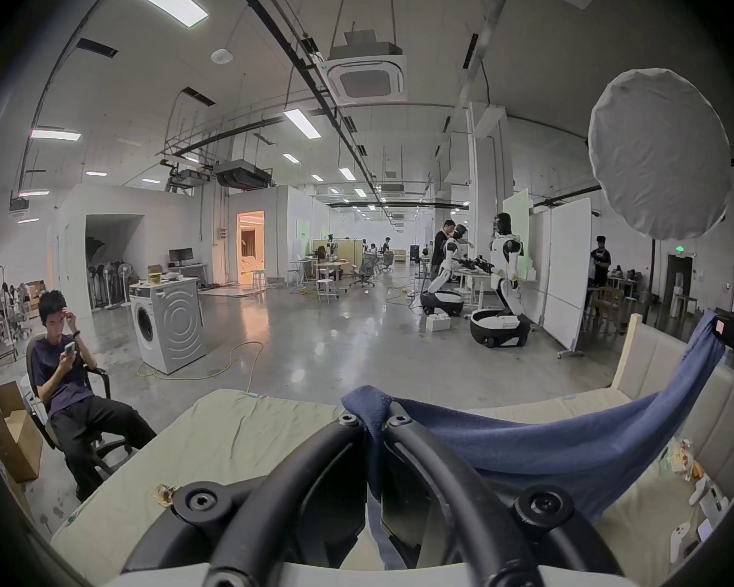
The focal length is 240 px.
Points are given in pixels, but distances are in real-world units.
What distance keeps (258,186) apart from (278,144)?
4.775 ft

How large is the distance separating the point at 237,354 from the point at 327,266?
351.0 cm

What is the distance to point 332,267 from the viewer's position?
5946mm

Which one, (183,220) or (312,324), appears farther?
(183,220)

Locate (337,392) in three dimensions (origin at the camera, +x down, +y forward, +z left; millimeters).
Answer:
(776, 1778, 233)

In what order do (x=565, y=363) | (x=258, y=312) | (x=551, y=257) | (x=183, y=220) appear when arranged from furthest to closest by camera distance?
(x=183, y=220)
(x=258, y=312)
(x=551, y=257)
(x=565, y=363)

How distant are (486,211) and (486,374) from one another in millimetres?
4425

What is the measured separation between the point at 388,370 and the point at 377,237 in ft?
17.423

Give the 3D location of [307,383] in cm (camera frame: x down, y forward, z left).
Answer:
(75.2, 188.7, 50.7)

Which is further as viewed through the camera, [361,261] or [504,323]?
[361,261]

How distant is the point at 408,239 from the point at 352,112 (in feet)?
12.990

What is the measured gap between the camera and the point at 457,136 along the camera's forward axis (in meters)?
5.344

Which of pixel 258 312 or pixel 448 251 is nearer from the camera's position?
pixel 448 251

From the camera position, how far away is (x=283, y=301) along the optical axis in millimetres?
4866

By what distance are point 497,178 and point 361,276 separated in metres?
4.236

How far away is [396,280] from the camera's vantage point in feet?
21.527

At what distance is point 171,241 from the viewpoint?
5.279m

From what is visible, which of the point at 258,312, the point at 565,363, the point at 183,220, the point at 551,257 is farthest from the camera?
the point at 183,220

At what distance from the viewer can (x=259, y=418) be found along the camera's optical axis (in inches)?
29.31

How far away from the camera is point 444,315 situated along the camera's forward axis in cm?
320.2

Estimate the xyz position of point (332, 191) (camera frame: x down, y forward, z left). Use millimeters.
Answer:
(-3262, 7227, 1120)

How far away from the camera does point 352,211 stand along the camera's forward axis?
6.987 meters

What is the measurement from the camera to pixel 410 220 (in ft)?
22.439
